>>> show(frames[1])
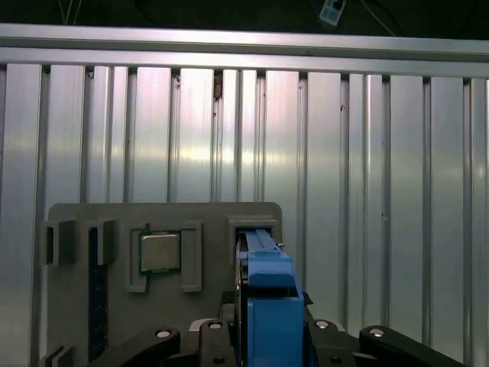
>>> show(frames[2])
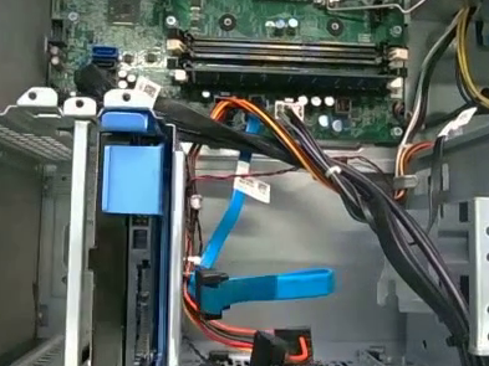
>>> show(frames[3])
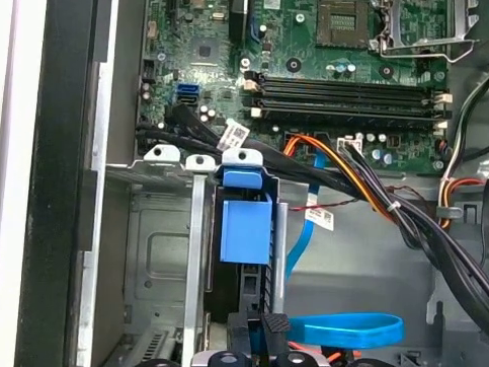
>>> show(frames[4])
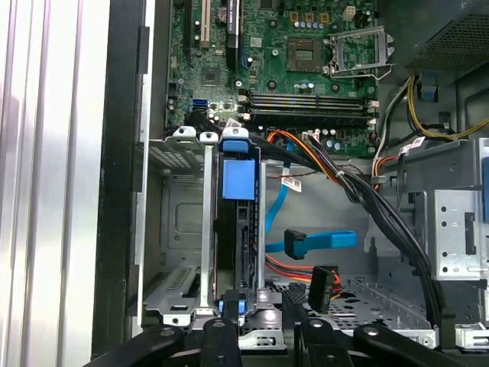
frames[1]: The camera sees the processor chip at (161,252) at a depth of 258 millimeters.
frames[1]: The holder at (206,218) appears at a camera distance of 269 millimeters.
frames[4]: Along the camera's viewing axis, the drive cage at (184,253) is 348 millimeters out.
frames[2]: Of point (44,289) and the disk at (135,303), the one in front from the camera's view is the disk at (135,303).
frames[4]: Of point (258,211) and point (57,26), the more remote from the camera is point (57,26).
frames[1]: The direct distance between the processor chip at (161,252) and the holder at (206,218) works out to 49 millimeters.
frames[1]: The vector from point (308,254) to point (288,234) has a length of 27 millimeters.
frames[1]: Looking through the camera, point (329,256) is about 279 millimeters away.
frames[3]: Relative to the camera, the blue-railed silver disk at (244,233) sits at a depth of 170 millimeters.
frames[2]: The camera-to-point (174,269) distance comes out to 197 millimeters.
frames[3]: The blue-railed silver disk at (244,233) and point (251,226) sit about 4 millimeters from each other.
